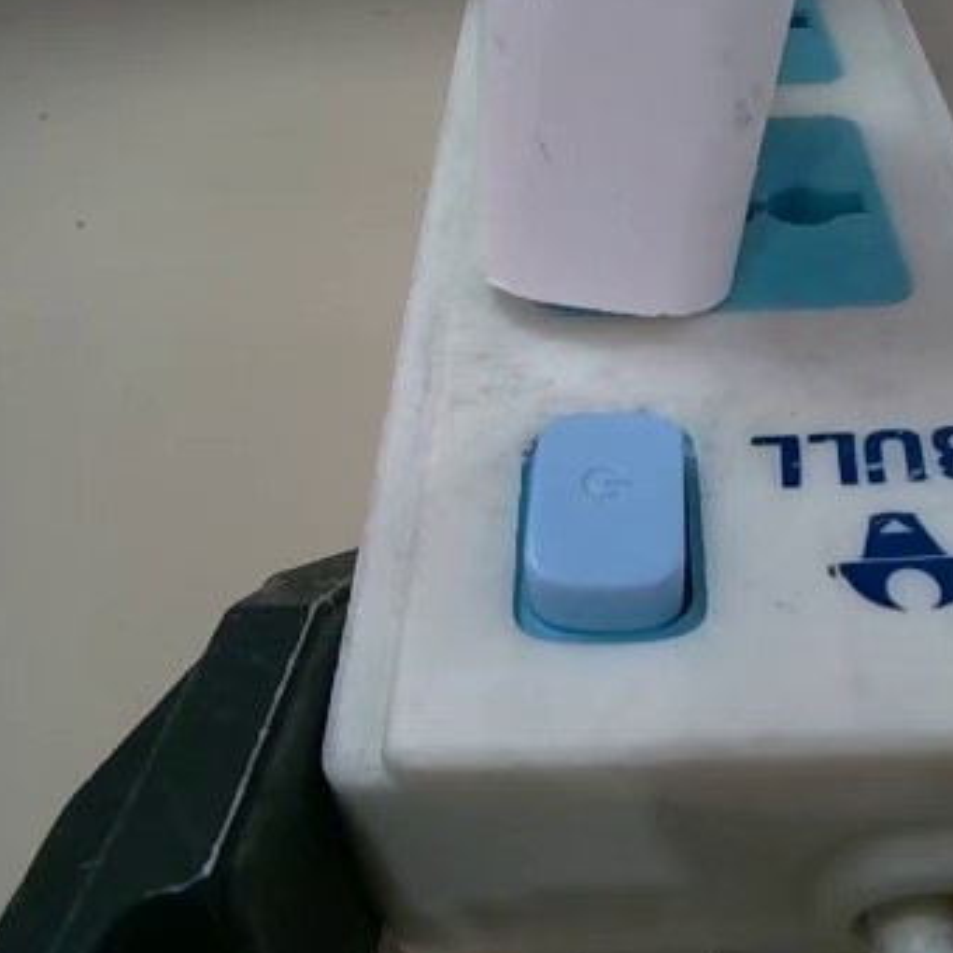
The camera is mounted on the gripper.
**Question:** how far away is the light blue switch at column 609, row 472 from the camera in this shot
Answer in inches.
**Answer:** ~3.0 in

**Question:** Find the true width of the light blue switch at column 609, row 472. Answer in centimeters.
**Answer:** ~1.1 cm

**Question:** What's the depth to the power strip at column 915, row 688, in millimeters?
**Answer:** ~68 mm

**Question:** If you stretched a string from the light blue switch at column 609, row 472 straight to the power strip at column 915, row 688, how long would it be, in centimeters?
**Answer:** ~2.5 cm

